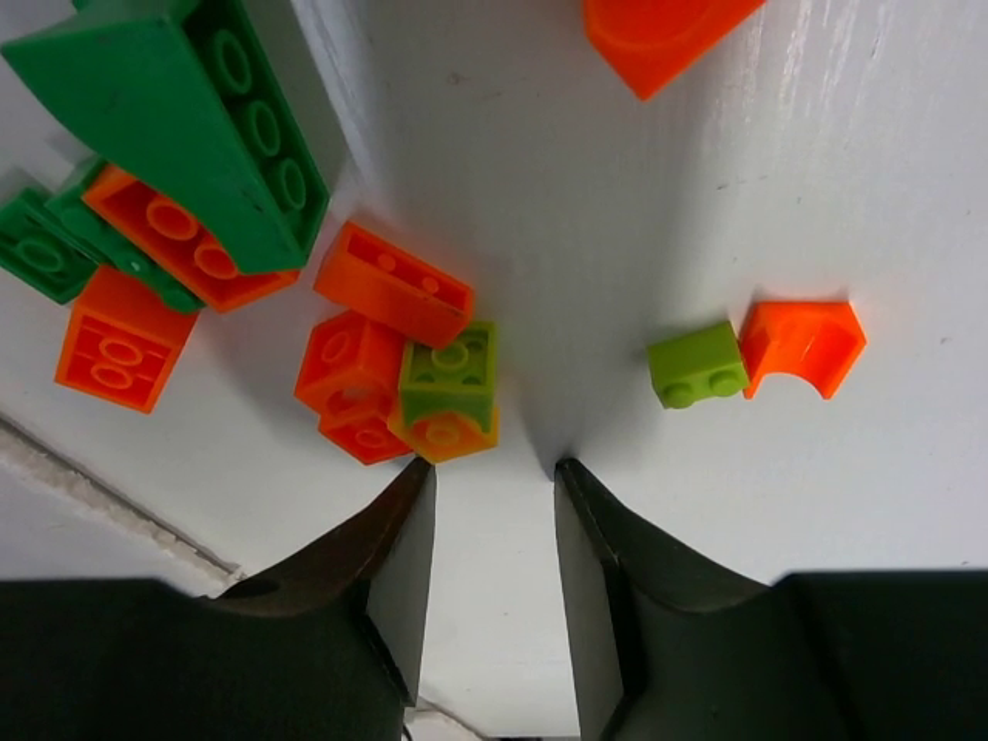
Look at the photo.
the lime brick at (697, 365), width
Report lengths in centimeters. 1.6 cm.
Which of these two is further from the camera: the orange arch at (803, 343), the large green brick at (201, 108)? The orange arch.
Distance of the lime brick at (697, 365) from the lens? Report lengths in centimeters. 10.7 cm.
